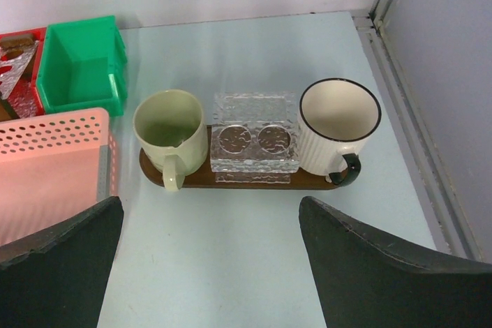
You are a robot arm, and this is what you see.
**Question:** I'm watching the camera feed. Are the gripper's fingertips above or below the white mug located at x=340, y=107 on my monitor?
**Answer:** In the picture, the gripper's fingertips are below the white mug located at x=340, y=107.

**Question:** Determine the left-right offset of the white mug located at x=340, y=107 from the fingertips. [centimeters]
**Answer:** Maybe 16.0 centimeters to the right.

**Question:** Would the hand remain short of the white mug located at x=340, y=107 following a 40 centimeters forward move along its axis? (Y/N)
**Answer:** N

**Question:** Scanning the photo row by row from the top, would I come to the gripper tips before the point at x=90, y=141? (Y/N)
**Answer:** N.

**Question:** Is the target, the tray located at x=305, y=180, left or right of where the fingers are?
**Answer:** right

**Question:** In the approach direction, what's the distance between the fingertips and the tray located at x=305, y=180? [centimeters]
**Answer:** 15.8 centimeters forward.

